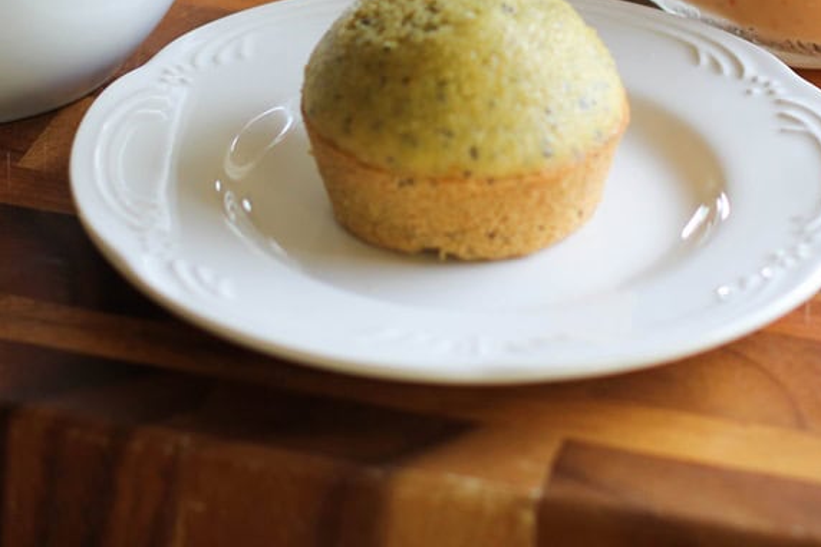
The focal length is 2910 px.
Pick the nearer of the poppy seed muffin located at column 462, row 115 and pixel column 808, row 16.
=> The poppy seed muffin located at column 462, row 115
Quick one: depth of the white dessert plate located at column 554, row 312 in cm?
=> 58.1 cm
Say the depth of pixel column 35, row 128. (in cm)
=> 66.0 cm
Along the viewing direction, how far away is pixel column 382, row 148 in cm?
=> 58.8 cm
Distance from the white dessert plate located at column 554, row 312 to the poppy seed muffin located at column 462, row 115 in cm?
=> 4.3 cm
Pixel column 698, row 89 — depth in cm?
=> 64.9 cm
